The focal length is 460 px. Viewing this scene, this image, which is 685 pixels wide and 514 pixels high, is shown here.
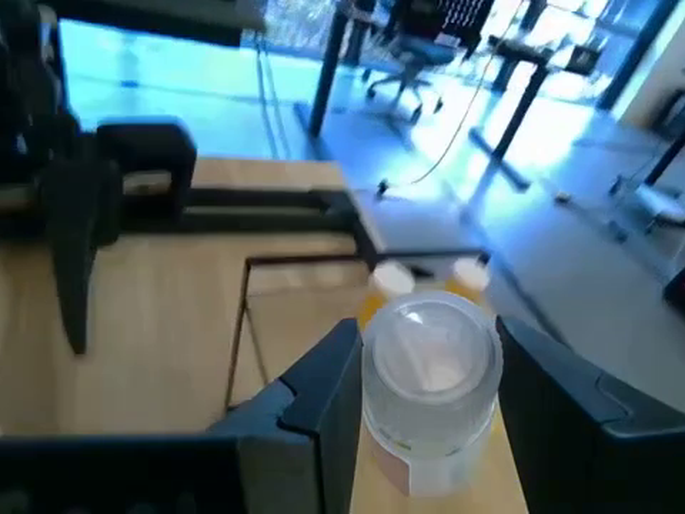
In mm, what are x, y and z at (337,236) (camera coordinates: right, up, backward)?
(-5, 29, -646)

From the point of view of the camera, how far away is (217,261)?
0.55m

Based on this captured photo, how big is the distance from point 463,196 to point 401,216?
539 mm

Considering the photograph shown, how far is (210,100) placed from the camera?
2764 millimetres

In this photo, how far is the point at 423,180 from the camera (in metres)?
2.68

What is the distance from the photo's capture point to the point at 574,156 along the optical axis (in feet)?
11.76

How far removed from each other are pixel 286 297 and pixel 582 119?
498.5cm

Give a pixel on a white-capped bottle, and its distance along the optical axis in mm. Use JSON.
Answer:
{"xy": [423, 374], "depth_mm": 97}

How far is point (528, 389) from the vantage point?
77 millimetres

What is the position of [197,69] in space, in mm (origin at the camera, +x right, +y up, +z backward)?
(-912, 1193, -3029)

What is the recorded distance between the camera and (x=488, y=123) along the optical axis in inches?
140.38

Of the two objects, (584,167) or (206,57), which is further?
(584,167)

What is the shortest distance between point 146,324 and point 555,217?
276.8cm

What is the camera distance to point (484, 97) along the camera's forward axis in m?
3.92

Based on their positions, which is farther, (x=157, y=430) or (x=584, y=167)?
(x=584, y=167)

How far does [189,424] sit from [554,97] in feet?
16.52

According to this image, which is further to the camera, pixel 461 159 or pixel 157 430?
pixel 461 159

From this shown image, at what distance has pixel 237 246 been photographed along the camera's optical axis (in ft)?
1.90
